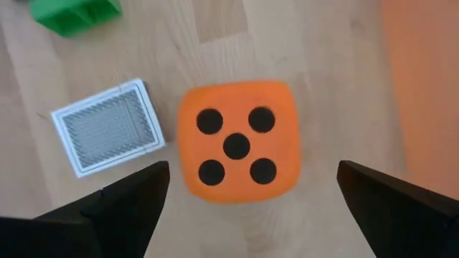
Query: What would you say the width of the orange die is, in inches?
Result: Roughly 3.0 in.
